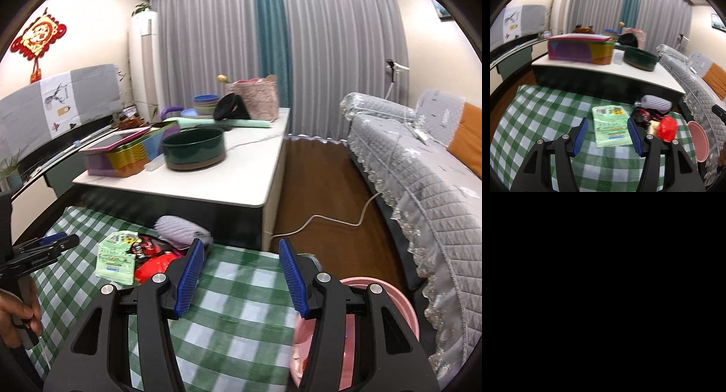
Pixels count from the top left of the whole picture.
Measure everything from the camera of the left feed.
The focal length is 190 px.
What's the distance from my viewpoint to the spot at pixel x=104, y=236? Measure in cm.
Answer: Approx. 34.5 centimeters
What distance separates the spot at pixel x=241, y=353 from the camera? Measure in cm.
Answer: Approx. 16.8 centimeters
Depth to the spot at pixel x=335, y=284, please. Measure in cm.
Answer: Approx. 7.0 centimeters
Guess how far the spot at pixel x=381, y=206 is from the lens. Measure in cm.
Answer: Approx. 72.8 centimeters
